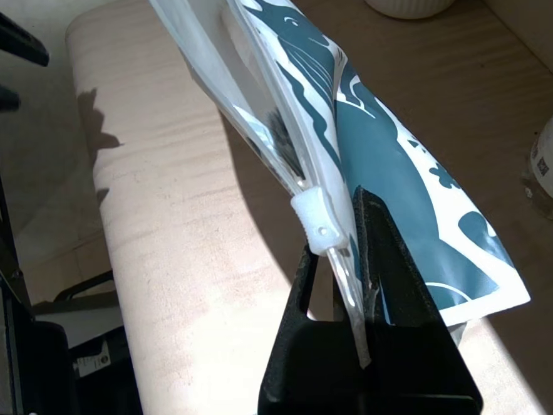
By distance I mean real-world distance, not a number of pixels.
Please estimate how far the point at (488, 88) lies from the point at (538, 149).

8.8 cm

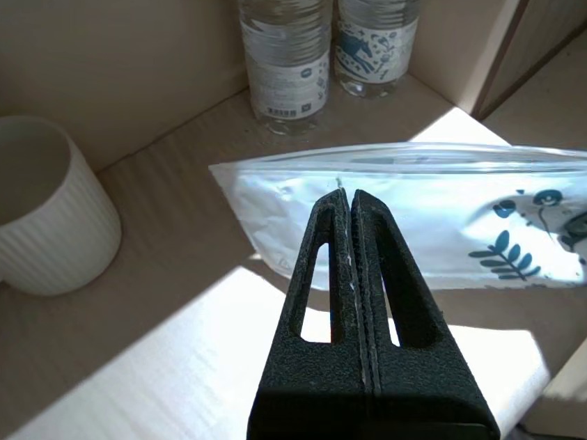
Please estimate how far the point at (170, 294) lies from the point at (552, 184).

25.4 cm

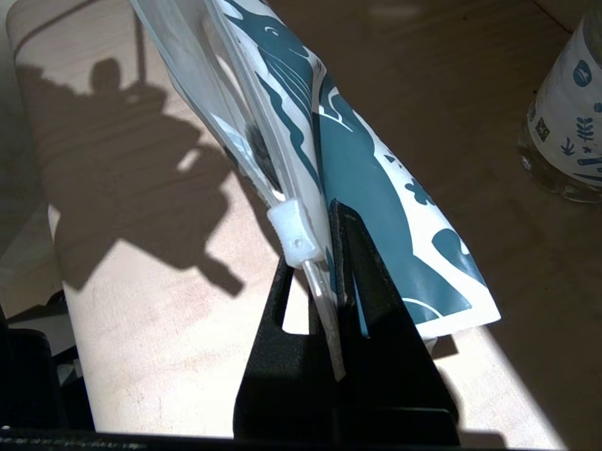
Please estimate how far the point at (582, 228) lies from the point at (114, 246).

25.8 cm

